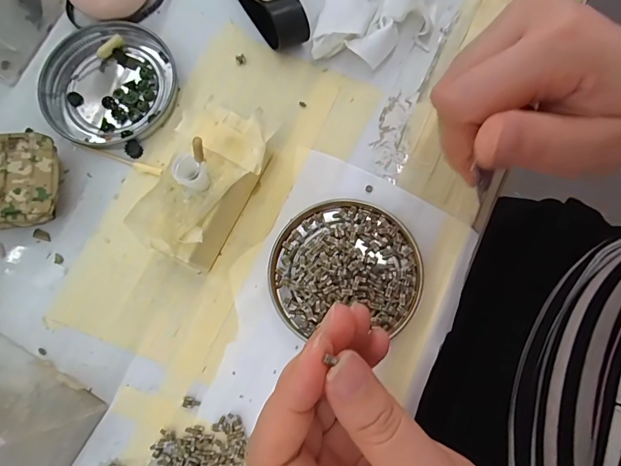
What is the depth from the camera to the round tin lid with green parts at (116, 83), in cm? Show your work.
Edge pixels: (37, 87), (178, 86)
True size parallel to the image plane ≈ 8.5 cm
Apparent size = √((178 − 37)² + (87 − 86)²) = 141 px
Focal length ≈ 410 px
Distance from the camera = focal length × true size ÷ apparent size = 410 × 8.5 ÷ 141 = 24.7 cm
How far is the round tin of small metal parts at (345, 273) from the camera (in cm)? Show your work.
Edge pixels: (267, 269), (423, 269)
True size parallel to the image plane ≈ 8.3 cm
Apparent size = 423 − 267 = 156 px
Distance from the camera = focal length × true size ÷ apparent size = 410 × 8.3 ÷ 156 = 21.8 cm
